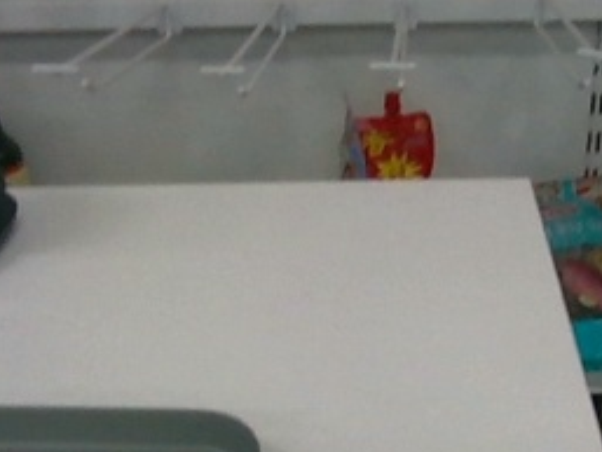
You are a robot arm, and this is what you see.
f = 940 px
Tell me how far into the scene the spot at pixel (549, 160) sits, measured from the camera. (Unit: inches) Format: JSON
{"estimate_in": 44.1}

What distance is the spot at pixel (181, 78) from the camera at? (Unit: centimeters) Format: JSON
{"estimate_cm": 111.2}

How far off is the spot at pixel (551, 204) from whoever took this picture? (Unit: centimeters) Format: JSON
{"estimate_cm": 106.2}

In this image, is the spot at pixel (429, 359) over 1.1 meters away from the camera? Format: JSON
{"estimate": false}

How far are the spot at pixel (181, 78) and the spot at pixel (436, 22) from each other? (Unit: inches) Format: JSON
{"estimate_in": 11.5}

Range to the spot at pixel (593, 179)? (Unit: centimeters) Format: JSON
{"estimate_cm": 110.9}

